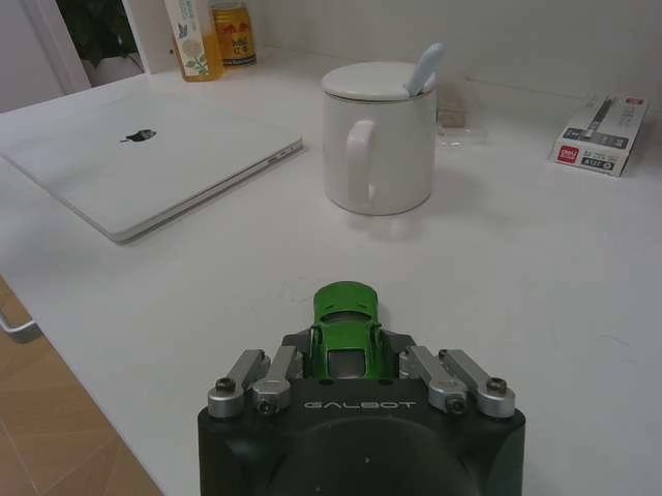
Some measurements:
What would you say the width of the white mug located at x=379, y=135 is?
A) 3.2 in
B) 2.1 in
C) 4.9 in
A
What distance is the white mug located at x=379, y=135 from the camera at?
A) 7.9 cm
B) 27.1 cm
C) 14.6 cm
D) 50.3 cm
B
